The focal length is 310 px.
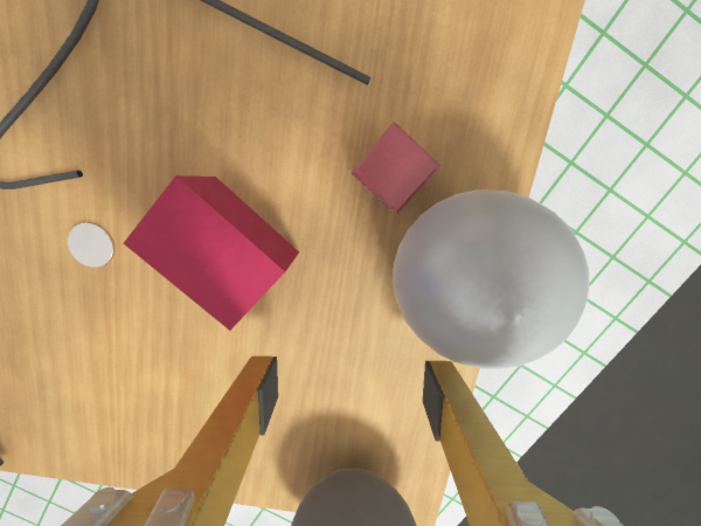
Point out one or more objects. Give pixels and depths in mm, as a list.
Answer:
- coin (91, 244): 152 mm
- block (212, 247): 119 mm
- cube (395, 167): 121 mm
- ball (491, 279): 91 mm

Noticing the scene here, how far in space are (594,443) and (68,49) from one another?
152.0cm

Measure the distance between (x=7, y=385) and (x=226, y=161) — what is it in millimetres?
181

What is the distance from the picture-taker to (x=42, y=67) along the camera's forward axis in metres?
0.133

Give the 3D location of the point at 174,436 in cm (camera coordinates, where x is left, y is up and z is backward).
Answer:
(10.3, -10.0, -18.3)

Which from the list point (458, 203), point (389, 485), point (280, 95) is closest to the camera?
point (458, 203)

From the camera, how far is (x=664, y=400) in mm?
1053

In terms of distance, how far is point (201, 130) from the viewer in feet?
0.460

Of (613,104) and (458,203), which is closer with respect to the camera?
(458,203)

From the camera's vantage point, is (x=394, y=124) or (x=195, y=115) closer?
(x=394, y=124)

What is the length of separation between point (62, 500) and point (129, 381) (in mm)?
103

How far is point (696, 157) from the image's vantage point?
0.472 ft

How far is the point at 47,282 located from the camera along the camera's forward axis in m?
0.159

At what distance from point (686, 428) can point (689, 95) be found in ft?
4.863

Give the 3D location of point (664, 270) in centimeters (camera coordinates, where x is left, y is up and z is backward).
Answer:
(-15.3, -0.3, -15.8)

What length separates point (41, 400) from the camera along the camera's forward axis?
17.7 centimetres

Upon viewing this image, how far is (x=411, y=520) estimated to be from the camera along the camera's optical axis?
0.156 m

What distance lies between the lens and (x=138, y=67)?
0.133m
